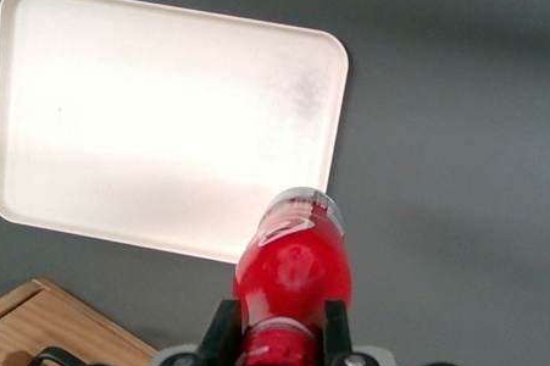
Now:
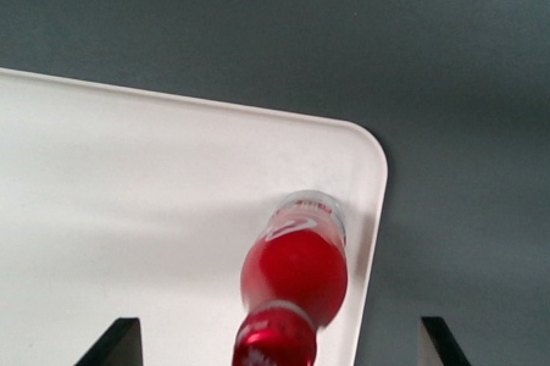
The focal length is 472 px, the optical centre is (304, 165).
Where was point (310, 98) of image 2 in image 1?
[299, 16]
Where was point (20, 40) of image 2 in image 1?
out of view
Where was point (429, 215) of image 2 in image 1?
[376, 95]
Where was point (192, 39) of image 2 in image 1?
out of view
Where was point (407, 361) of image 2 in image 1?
[361, 195]
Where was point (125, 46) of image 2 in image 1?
out of view
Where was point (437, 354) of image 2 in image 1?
on the gripper
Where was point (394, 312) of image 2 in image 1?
[353, 162]
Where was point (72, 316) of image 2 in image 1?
[138, 165]
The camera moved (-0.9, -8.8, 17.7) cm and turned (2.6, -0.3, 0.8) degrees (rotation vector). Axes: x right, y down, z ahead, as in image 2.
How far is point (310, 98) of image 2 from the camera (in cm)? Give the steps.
In image 1: (299, 16)
Lens distortion: small
With the camera's turn undone = (299, 16) rotated by (-2.6, 0.3, -0.8) degrees = (300, 39)
Disparity in y = 39 - 98 = -59 px
Pixels from centre = 39 - 165 = -126 px
Depth = (focal length * move down - pixels from centre * move ahead) / disparity = (472 * (-8.8) - (-126) * 17.7) / (-59) = (-4153.6 - (-2230.2)) / (-59) = -1923.4 / (-59) = 32.6 cm
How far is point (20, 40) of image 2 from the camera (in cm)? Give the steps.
In image 1: out of view, so can't triangulate
Depth ~ 33.0 cm
